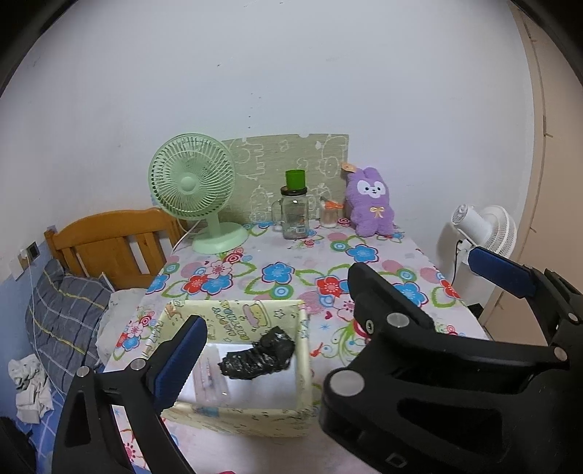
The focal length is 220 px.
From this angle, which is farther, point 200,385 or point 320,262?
point 320,262

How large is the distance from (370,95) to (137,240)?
0.96m

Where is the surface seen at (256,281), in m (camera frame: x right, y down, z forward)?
(-0.080, 0.057, 0.475)

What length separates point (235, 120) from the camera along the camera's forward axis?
1.865ft

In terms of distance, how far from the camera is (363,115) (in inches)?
22.61

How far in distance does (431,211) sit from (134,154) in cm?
112.1

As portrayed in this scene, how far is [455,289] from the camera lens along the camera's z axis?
1005mm

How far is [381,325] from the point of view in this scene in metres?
0.06

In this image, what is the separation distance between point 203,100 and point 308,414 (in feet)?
2.49

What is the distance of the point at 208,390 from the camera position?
25.2 cm

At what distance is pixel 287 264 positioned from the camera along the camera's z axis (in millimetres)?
523

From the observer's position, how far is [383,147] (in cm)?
62.9

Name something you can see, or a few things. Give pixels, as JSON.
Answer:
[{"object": "clear plastic packet", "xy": [210, 376]}]

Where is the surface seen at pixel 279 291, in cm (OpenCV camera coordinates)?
(-2.9, 7.3, 44.6)

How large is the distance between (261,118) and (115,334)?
2.384ft

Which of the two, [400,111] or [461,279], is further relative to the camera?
[461,279]

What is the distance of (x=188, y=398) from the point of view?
23.9 cm

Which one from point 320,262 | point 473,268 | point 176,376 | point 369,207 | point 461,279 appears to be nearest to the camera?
point 176,376
